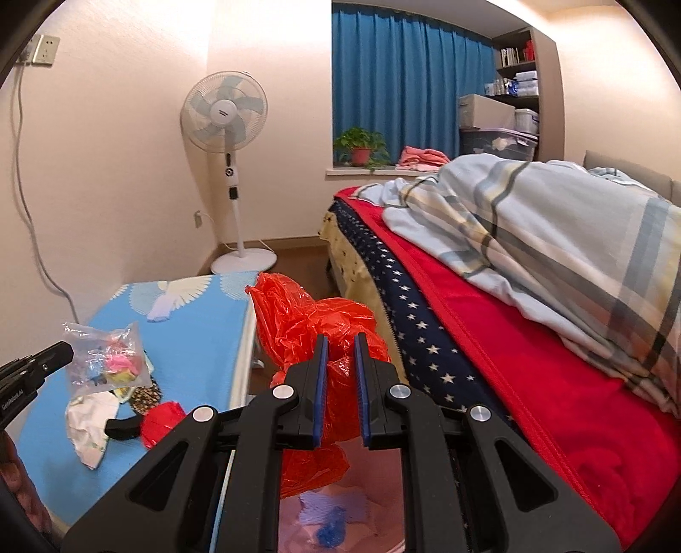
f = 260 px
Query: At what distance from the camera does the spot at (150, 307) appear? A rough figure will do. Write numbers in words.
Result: fifty-one centimetres
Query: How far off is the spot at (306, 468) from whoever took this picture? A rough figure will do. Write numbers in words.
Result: eleven centimetres
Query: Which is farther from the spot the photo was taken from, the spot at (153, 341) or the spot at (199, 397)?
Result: the spot at (153, 341)
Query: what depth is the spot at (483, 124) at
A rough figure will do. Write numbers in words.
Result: one hundred seventy-three centimetres
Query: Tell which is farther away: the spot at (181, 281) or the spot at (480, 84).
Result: the spot at (480, 84)
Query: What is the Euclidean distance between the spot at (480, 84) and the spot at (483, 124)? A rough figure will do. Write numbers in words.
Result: sixty-eight centimetres
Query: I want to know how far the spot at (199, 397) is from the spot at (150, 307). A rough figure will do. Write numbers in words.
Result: thirty-four centimetres
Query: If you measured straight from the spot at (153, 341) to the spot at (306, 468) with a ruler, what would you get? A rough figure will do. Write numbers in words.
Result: forty-seven centimetres
